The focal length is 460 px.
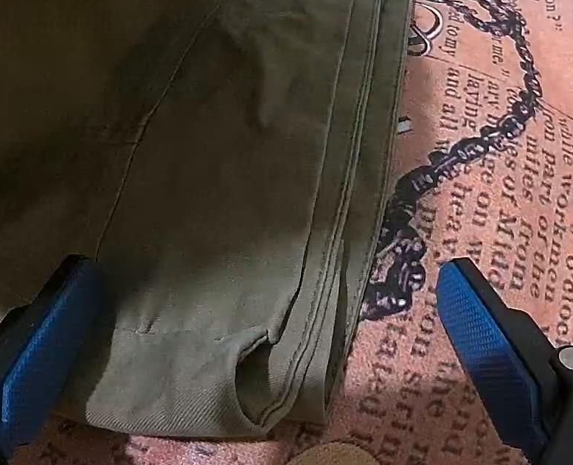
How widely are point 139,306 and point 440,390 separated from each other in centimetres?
7.8

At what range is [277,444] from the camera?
9.6 centimetres

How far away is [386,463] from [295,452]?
22 mm

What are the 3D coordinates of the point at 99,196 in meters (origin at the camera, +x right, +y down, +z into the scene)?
(-0.053, -0.009, 0.122)

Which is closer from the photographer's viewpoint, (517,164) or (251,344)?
(251,344)

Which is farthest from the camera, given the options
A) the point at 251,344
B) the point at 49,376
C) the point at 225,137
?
the point at 225,137

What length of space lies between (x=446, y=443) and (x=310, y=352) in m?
0.043

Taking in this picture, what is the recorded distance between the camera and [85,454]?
91 mm

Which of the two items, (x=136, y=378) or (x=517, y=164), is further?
(x=517, y=164)

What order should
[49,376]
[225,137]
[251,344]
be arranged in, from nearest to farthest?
[49,376] < [251,344] < [225,137]

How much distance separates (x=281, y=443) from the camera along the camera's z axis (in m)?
0.097

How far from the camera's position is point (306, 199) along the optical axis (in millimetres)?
122

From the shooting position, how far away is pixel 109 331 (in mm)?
106

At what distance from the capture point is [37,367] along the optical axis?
0.076m

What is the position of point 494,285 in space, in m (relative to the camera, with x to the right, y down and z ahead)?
(0.060, 0.017, 0.123)

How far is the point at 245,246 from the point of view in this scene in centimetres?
11.6

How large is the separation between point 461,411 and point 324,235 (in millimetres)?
60

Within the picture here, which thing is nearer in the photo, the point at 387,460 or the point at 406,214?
the point at 387,460

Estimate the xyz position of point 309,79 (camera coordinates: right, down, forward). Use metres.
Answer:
(0.007, -0.047, 0.136)

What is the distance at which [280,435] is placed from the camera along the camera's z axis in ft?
0.321

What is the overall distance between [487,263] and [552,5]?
16.7 centimetres

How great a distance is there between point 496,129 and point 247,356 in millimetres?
114

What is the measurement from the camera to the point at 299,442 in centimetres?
9.7
